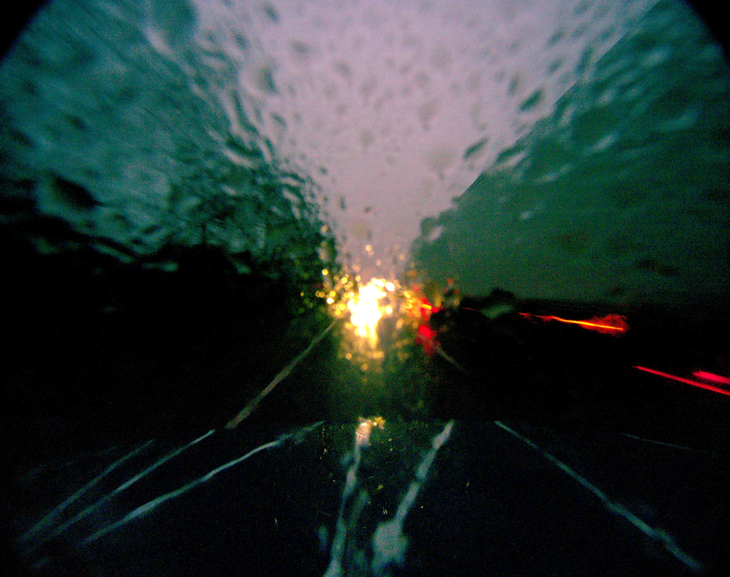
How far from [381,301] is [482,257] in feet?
88.5

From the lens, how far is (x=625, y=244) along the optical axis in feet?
8.04

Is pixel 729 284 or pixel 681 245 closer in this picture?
pixel 729 284

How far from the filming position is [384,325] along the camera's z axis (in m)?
11.8

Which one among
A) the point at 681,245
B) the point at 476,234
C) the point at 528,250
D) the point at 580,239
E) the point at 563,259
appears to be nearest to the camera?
the point at 681,245

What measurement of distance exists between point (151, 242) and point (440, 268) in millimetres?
11627

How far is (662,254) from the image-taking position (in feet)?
6.96

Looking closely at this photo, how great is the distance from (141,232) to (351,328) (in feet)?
37.8

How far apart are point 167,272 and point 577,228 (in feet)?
49.5

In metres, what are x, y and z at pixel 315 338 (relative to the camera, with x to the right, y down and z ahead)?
(-1.91, 1.75, 9.55)

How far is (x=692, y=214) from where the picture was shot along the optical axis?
6.35ft

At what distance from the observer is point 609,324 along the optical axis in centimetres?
251

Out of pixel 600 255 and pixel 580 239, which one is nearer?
pixel 600 255

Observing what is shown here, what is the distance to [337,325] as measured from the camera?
39.3 ft

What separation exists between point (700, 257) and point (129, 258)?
572 inches

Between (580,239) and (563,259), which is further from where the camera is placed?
(563,259)

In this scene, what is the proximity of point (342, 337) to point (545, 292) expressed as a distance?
22.0 feet

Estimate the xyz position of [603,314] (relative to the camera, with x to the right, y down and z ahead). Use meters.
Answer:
(2.39, 0.23, 2.58)

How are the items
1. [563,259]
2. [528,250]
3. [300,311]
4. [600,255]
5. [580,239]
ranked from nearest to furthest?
[600,255], [580,239], [563,259], [528,250], [300,311]

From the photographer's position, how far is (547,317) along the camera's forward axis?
11.2ft

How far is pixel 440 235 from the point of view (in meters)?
8.76

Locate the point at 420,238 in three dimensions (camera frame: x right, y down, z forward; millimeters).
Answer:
(2446, -2404, 11652)

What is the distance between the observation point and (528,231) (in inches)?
153
